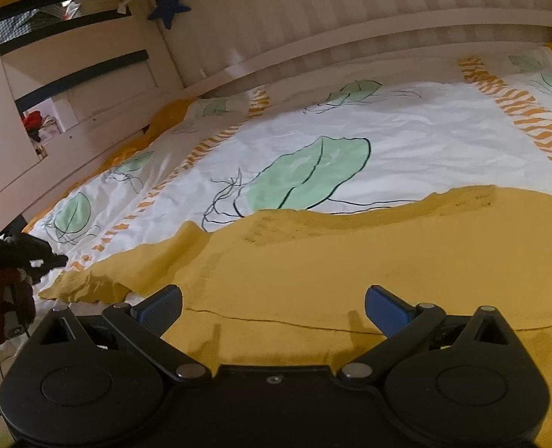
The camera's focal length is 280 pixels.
Compare the depth of the mustard-yellow knit garment near (366,263) and the blue star near (167,7). Which is farther?
blue star
Which is the closer of the two, the bed cover near (405,134) or pixel (266,118)?
bed cover near (405,134)
how far is it the blue star near (167,7) to the mustard-yellow knit garment near (366,263)
I need it in cm. Leave out the unit.
143.5
I'd like the distance from the camera to pixel (129,76). I need it in cm. Leave out the unit.
101.5
Is pixel (73,156) further away from the camera than pixel (250,45)? True or false?
False
